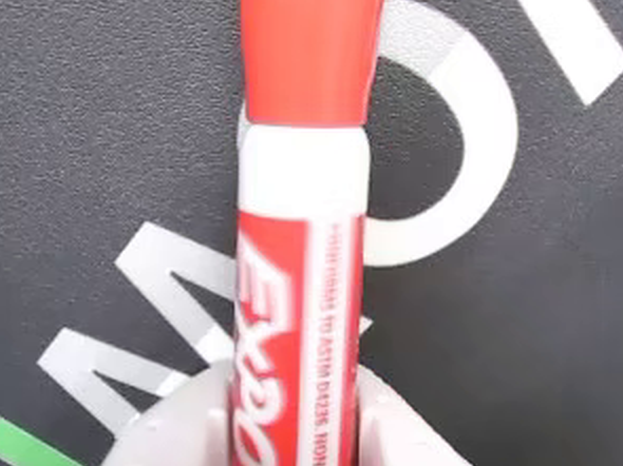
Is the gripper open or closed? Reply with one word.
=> Closed
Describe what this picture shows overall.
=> A red and white Expo marker is held upright in the frame, with pale gripper tips around its lower part. Behind it is a dark, textured surface with large white letters or shapes on it. A bit of green shows at the lower left edge.
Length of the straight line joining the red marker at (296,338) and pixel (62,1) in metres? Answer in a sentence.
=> The 3D distance between the red marker at (296,338) and pixel (62,1) comes to 0.07 meters.
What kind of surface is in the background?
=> A dark, textured surface with white lettering
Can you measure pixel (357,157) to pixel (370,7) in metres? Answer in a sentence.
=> The segment joining pixel (357,157) and pixel (370,7) has a length of 0.02 meters.
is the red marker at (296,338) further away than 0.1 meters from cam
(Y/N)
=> N.
